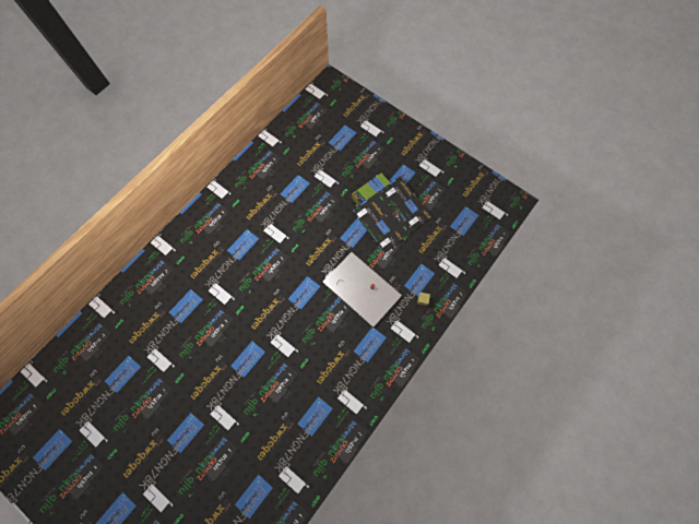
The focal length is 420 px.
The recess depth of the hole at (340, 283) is 0.6 cm.
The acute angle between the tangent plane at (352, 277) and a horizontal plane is 0 degrees.
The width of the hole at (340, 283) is 2.0 cm.
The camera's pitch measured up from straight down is 18 degrees.
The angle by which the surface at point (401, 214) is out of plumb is 79 degrees.
